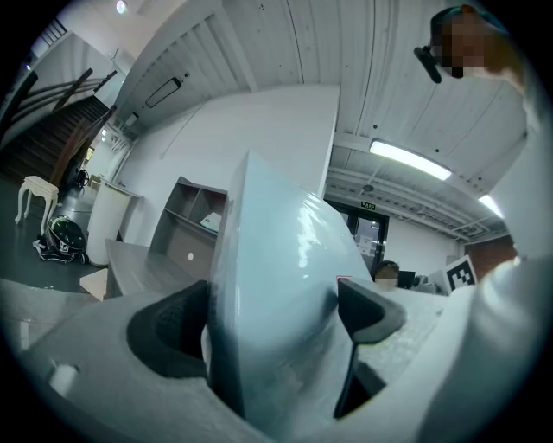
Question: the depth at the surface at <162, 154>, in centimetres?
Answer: Around 136.2 centimetres.

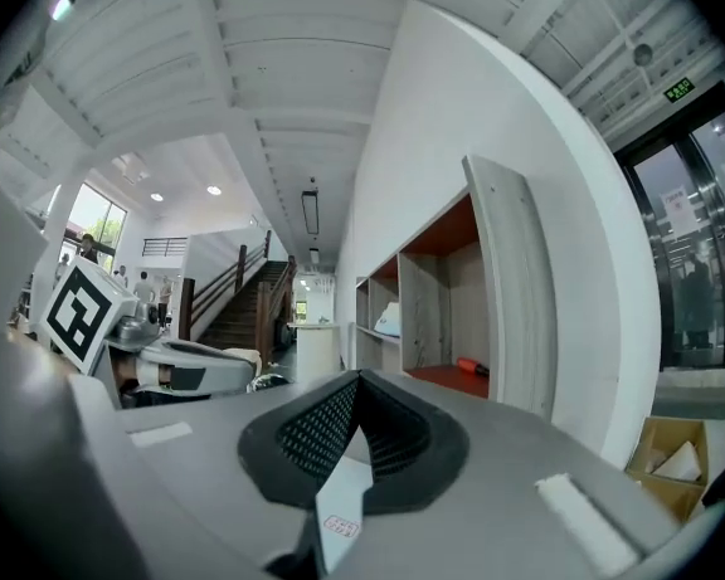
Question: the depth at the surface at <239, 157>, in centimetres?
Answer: Around 159.1 centimetres.

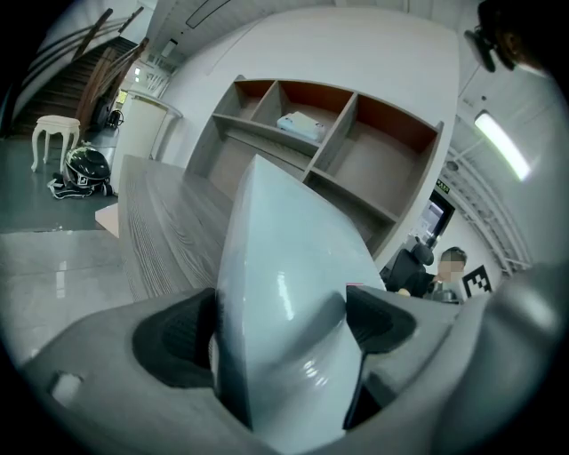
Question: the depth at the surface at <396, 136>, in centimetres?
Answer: Around 31.7 centimetres.

